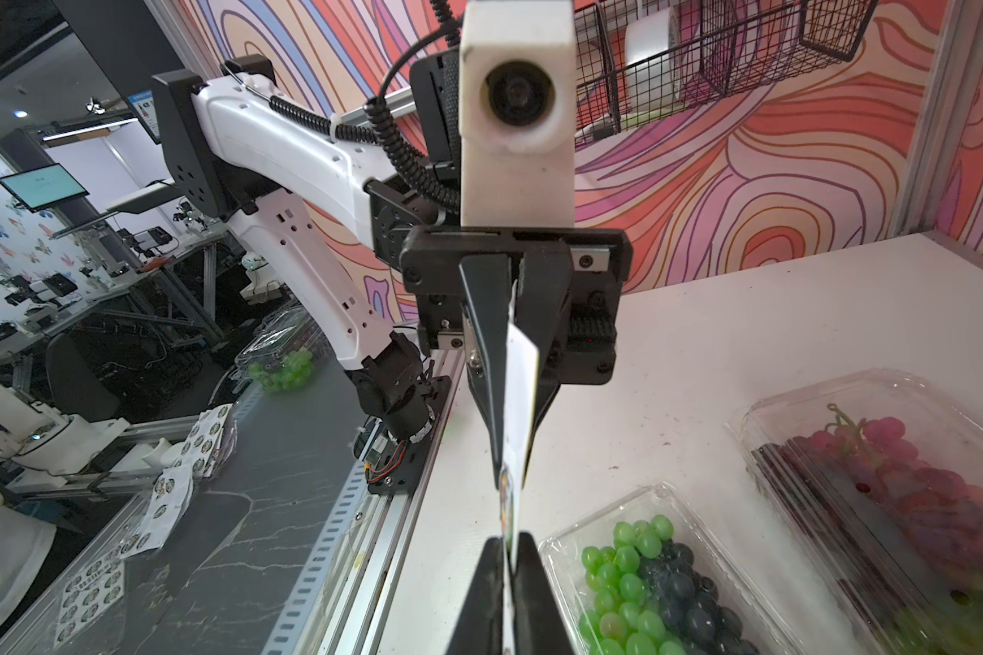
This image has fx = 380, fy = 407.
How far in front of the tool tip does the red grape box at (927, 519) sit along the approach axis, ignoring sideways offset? ~0.123 metres
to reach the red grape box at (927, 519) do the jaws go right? yes
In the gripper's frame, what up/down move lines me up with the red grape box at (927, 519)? down 0.133 metres
